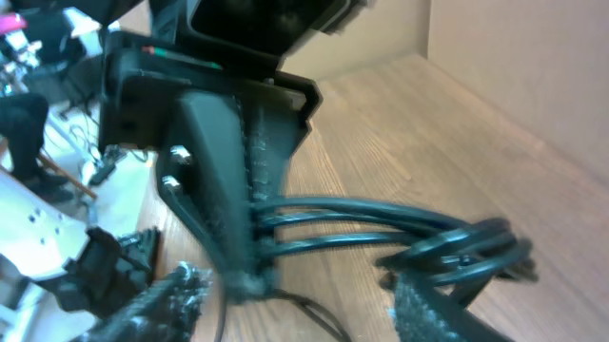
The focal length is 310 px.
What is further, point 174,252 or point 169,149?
point 174,252

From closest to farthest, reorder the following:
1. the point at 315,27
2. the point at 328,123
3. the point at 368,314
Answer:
the point at 315,27 → the point at 368,314 → the point at 328,123

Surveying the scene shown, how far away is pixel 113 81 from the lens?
0.398 ft

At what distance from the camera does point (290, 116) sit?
137 mm

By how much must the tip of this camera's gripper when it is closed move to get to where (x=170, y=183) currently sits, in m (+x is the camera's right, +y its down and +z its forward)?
(-0.057, -0.029, 0.040)

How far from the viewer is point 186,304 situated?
0.078m

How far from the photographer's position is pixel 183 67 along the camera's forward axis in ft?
0.399

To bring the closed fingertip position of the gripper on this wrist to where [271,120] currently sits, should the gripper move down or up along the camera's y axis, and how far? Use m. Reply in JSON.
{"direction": "up", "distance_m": 0.056}

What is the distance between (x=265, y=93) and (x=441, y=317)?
0.106 meters

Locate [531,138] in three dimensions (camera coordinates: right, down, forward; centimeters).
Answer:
(43.0, -5.9, 57.5)

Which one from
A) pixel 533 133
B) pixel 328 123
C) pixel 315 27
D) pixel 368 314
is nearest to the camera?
pixel 315 27

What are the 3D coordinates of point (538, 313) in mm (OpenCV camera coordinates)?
(282, 172, 366)

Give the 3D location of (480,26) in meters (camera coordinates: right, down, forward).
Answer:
(0.377, -0.304, 0.648)

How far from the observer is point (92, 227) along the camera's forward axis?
404 mm

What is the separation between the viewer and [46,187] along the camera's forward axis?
1.845 meters

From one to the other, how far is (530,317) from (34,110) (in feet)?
6.927

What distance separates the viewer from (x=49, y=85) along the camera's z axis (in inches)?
121.82

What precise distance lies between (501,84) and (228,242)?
2.342 feet

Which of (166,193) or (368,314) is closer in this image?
(166,193)

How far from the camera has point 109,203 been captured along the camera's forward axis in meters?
2.093

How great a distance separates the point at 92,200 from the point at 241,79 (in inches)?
96.87

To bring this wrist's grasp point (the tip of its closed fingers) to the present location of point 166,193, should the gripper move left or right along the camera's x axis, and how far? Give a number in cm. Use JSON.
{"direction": "left", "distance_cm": 6.0}

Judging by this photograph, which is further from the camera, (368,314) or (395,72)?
(395,72)

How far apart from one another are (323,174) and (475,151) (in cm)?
29.2

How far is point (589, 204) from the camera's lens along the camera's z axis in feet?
1.486

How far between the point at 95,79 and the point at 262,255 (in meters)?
3.958

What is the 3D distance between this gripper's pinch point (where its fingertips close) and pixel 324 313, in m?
0.366
